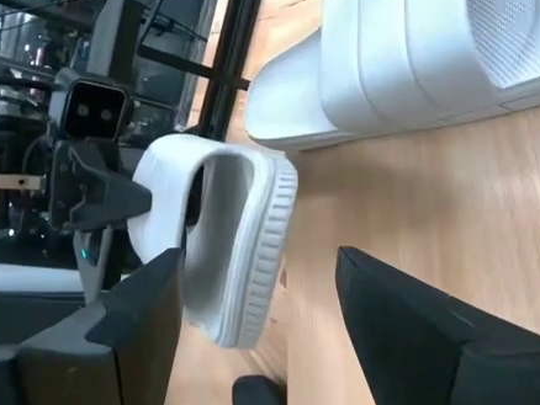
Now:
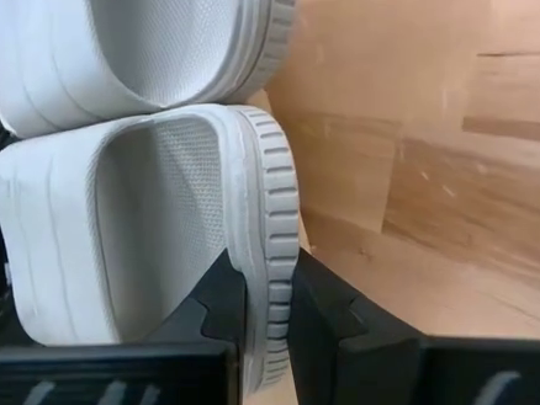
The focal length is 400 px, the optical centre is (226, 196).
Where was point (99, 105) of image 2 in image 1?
[451, 69]
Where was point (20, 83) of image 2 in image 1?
[355, 52]
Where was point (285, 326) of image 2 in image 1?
on the gripper
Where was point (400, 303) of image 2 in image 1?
out of view
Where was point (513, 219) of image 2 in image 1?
out of view
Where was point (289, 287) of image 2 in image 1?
on the gripper
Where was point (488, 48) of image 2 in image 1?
out of view
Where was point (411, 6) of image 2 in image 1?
out of view
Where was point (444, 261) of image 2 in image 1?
out of view
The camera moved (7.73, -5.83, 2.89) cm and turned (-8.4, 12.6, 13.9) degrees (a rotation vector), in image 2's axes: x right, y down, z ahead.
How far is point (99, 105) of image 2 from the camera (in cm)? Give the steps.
Same point in image 1: (451, 69)
Lens distortion: small
Corrected for the turn = (451, 69) rotated by (8.4, -12.6, -13.9) degrees = (316, -25)
Shift in x = 316 - 99 = 217 px
Pixels from centre = 316 - 226 = 90 px
Depth = (focal length · move right - pixels from centre · move ahead) / shift = (400 · 7.73 - 90 · 2.89) / 217 = (3092 - 260.1) / 217 = 2831.9 / 217 = 13.1 cm
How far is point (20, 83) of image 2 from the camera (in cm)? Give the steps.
Same point in image 1: (355, 52)
Lens distortion: small
Corrected for the turn = (355, 52) rotated by (8.4, -12.6, -13.9) degrees = (223, -29)
Shift in x = 223 - 20 = 203 px
Pixels from centre = 223 - 226 = -3 px
Depth = (focal length · move right - pixels from centre · move ahead) / shift = (400 · 7.73 - (-3) · 2.89) / 203 = (3092 - (-8.67)) / 203 = 3100.67 / 203 = 15.3 cm
